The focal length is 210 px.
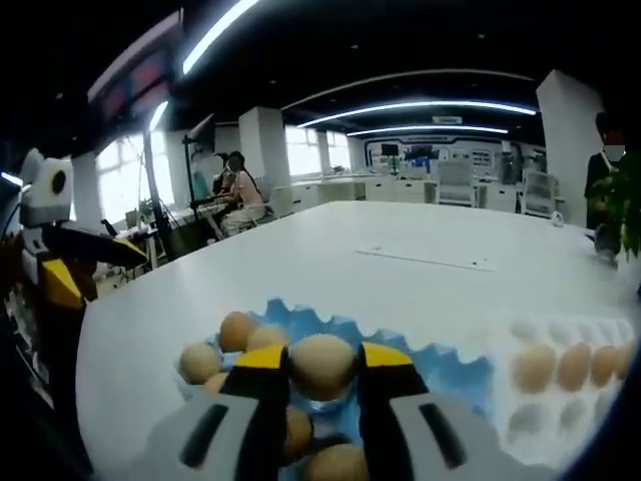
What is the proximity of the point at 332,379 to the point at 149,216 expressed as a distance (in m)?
3.039

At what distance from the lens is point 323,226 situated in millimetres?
632

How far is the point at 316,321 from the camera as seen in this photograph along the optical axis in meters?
0.201

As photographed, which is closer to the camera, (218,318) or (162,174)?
(218,318)

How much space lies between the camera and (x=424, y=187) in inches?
84.13

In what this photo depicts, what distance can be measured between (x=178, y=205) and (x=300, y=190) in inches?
105.62

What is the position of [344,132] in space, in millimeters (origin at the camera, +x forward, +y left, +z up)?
(5798, -646, 3581)

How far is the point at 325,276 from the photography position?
1.118 ft

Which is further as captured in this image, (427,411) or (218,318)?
(218,318)

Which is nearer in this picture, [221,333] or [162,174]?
[221,333]

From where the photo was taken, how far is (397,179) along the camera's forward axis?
91.01 inches

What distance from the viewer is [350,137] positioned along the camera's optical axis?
19.229 ft

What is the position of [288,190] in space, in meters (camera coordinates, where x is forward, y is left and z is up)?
(3.466, 0.583, 0.981)

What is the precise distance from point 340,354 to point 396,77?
13.830 ft

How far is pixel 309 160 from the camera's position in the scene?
5.616m

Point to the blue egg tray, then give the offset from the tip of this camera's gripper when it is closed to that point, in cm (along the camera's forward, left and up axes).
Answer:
(456, 377), offset (-1.2, -9.1, -4.4)

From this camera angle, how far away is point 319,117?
186.29 inches

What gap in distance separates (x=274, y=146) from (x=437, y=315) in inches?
178.27
